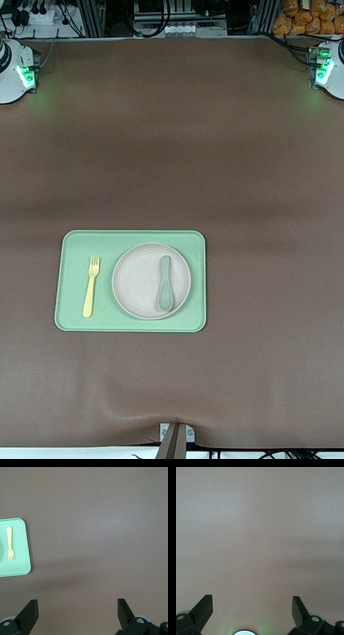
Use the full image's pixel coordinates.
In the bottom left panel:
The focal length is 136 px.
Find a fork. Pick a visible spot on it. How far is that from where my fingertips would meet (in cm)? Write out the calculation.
Where the fingertips would meet: pixel (78, 600), depth ≈ 16.4 cm
Fork: pixel (9, 543), depth ≈ 62.9 cm
Ahead = object depth - fingertip depth = 62.9 - 16.4 = 46.5 cm
Right of the fingertips ≈ -35.1 cm
Down from the fingertips ≈ -9.8 cm
Distance = sqrt(ahead^2 + right^2 + down^2) = sqrt(46.5^2 + (-35.1)^2 + (-9.8)^2) = 59.1 cm
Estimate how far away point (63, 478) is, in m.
0.601
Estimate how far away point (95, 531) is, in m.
0.622
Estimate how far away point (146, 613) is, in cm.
65.8
